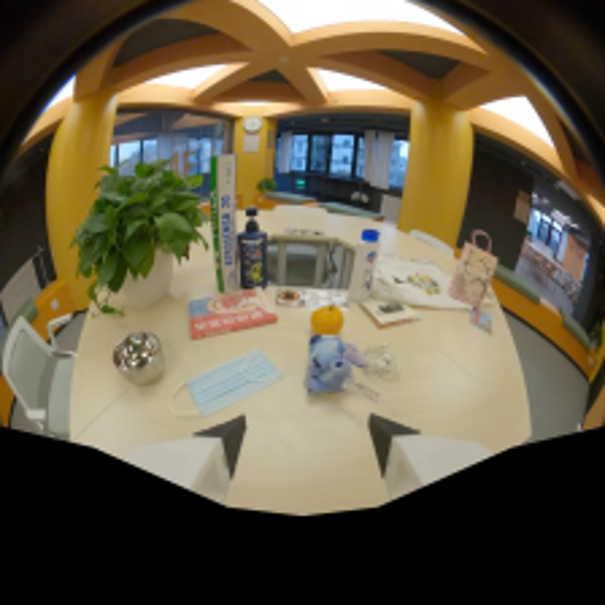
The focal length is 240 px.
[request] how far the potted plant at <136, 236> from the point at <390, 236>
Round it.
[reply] Roughly 131 centimetres.
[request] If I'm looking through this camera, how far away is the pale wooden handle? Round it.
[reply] I don't see the pale wooden handle anywhere in the frame.
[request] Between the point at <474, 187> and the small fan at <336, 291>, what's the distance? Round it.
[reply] This image doesn't seem to have a small fan in it.
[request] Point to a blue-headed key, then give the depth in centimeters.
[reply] I can't answer that: there isn't a blue-headed key in the photo.
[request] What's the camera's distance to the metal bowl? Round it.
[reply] Roughly 40 centimetres.
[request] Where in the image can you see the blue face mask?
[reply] <233, 382>
